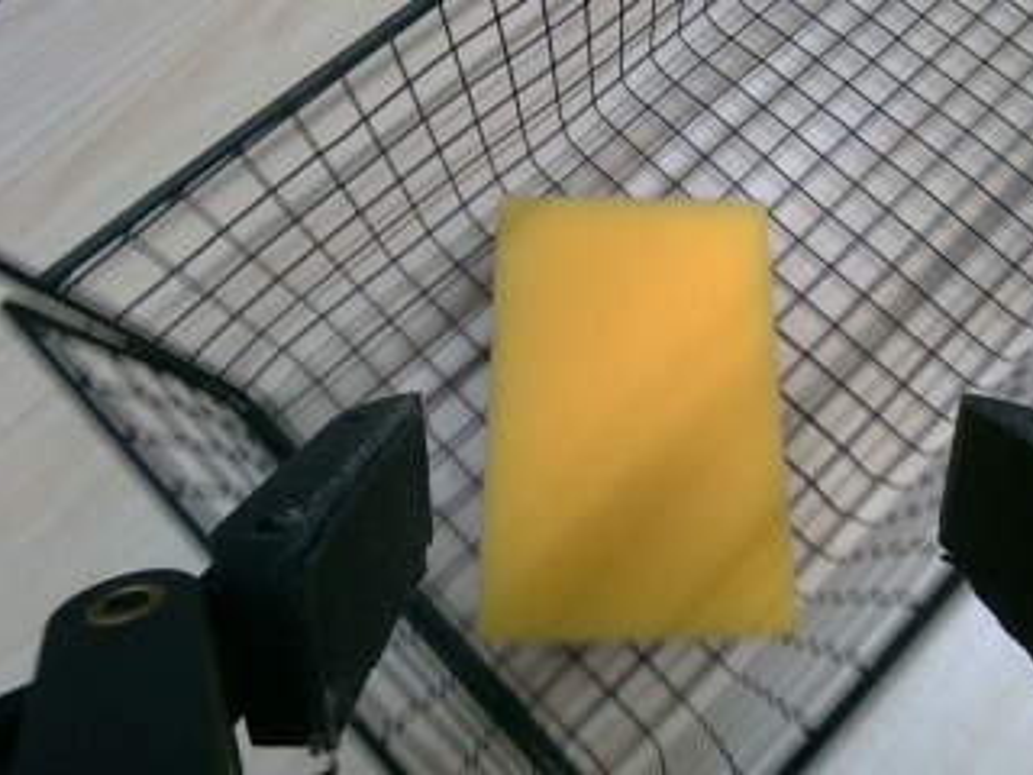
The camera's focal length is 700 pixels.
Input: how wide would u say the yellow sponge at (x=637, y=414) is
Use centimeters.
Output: My estimate is 6.5 centimeters.
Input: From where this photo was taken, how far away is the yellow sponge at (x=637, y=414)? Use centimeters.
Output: Looks like 15.6 centimeters.
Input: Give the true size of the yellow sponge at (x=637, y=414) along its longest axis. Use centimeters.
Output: Best guess, 9.9 centimeters.
